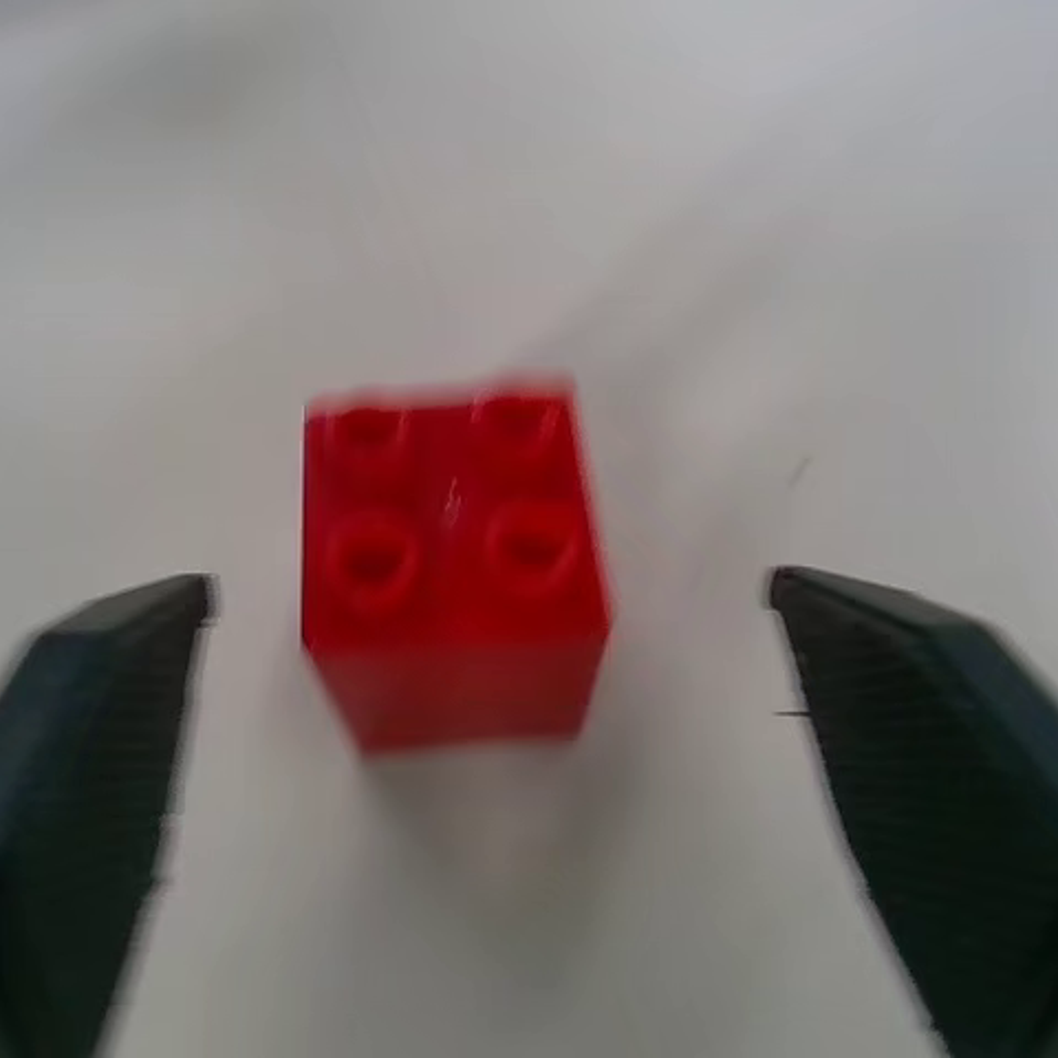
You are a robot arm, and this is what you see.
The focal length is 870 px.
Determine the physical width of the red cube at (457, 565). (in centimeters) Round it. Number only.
3

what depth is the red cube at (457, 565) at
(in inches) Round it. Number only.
4

